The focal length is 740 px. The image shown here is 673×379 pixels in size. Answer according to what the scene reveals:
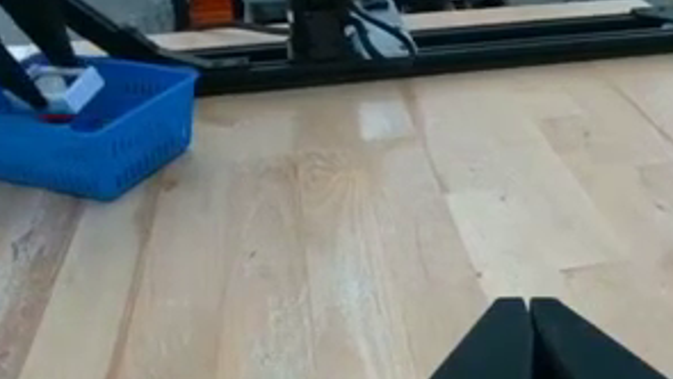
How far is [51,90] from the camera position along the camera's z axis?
55.7 centimetres

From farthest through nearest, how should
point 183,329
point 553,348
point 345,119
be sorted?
point 345,119 > point 183,329 > point 553,348

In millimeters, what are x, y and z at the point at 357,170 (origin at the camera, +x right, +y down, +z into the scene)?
(16, -14, 534)

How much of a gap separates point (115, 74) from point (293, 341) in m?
0.304

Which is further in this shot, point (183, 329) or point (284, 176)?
point (284, 176)

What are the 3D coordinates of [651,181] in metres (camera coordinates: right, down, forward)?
(0.213, -0.006, 0.481)

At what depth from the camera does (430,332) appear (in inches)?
14.83

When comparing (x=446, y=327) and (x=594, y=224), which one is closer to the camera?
(x=446, y=327)

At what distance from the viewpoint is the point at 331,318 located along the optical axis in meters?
0.395

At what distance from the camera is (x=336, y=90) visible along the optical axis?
0.666 metres

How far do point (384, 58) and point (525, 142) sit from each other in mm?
180

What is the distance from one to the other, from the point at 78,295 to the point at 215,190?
12.3 centimetres

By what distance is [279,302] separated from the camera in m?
0.411

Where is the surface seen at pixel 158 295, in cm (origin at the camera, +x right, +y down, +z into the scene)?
(-9.5, 5.8, 42.7)

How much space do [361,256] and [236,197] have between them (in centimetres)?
11.4

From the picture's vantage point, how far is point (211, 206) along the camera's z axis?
50.7cm

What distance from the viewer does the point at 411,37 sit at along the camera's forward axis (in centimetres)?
73.5

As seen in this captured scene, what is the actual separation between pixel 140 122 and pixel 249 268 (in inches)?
5.60

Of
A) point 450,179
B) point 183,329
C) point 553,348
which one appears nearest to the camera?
point 553,348

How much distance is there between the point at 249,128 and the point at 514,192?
227 mm

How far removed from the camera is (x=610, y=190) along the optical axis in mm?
477

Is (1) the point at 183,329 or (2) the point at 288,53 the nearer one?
(1) the point at 183,329

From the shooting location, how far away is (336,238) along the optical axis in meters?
0.460
